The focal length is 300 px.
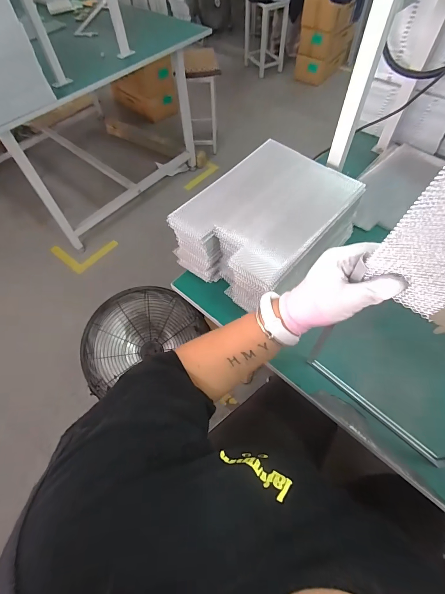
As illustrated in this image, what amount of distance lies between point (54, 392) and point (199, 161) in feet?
5.785

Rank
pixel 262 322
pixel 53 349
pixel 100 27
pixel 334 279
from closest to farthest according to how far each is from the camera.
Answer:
pixel 334 279 → pixel 262 322 → pixel 100 27 → pixel 53 349

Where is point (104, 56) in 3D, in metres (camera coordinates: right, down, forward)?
(-0.518, -1.053, 1.332)

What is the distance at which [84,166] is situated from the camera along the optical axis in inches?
83.38

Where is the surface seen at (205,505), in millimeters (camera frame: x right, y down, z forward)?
(-13, 162, 236)

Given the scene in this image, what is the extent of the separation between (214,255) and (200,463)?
17.42 inches

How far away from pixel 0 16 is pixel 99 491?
1.302 meters

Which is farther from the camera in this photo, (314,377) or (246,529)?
(314,377)

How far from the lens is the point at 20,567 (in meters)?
0.166

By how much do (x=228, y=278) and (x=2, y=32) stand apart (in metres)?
1.051

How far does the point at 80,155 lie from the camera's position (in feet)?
6.463

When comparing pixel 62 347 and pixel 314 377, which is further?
pixel 62 347

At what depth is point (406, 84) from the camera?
0.776m

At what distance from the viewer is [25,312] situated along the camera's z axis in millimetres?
1909

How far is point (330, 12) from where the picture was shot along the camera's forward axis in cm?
210.3

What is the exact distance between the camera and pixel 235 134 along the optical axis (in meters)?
2.239

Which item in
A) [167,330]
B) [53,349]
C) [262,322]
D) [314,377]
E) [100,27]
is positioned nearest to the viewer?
[262,322]

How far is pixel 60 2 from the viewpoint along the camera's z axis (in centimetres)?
162.7

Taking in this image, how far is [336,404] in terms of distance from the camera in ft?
1.794

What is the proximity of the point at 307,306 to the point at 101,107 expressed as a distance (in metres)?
2.689

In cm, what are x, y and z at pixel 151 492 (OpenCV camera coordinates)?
(-5.1, 14.1, 21.9)

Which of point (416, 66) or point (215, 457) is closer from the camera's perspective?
point (215, 457)

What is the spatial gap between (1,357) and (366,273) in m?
2.061
